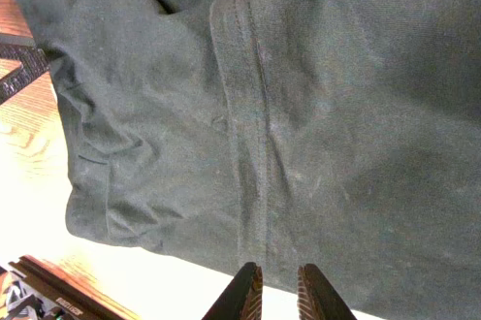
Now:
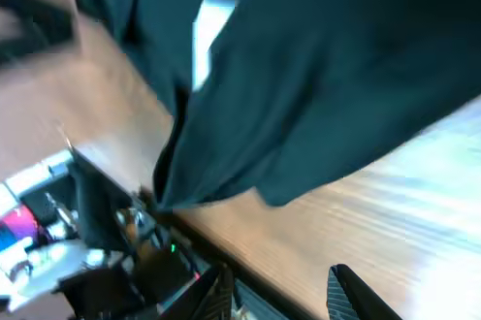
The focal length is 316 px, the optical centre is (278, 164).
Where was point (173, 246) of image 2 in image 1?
[58, 318]
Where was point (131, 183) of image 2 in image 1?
[10, 252]
